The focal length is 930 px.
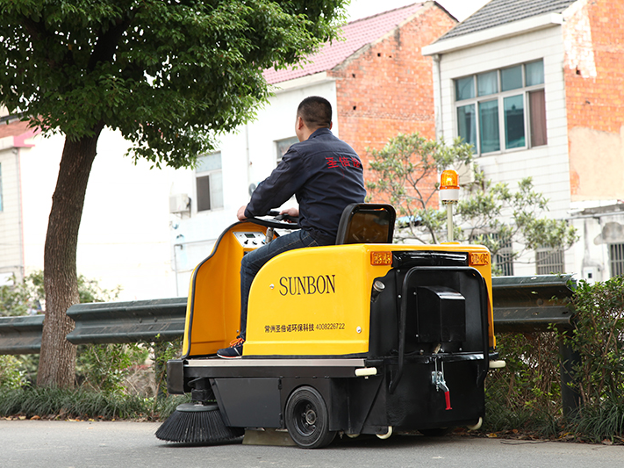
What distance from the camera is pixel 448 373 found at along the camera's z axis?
5.68 meters

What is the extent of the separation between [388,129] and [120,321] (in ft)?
64.4

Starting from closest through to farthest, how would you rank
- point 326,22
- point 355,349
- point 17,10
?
point 355,349 → point 17,10 → point 326,22

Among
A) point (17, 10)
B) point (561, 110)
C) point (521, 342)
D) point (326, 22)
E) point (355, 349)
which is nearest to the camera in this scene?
point (355, 349)

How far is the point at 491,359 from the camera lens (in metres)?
5.94

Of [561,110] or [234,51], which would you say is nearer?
[234,51]

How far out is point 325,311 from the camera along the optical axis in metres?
5.56

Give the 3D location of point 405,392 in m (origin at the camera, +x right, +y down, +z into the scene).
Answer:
(0.55, 0.93, 5.47)

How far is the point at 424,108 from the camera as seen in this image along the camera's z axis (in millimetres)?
28666

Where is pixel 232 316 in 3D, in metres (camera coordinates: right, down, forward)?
(-0.58, 0.60, 6.79)

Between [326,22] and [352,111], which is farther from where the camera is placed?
[352,111]

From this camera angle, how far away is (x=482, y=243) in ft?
63.1

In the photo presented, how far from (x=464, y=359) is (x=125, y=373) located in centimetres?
463

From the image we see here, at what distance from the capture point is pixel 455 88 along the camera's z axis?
23495 millimetres

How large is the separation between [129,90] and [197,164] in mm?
2537

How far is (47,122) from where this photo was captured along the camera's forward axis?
9.28m

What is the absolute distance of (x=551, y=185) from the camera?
851 inches

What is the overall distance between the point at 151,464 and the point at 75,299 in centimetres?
498

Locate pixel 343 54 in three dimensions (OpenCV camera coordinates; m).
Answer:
(0.93, -5.26, 27.37)

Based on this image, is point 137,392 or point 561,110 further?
point 561,110

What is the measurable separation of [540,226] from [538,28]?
538 cm

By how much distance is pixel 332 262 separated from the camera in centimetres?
553

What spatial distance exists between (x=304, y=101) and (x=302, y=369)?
1.80 m
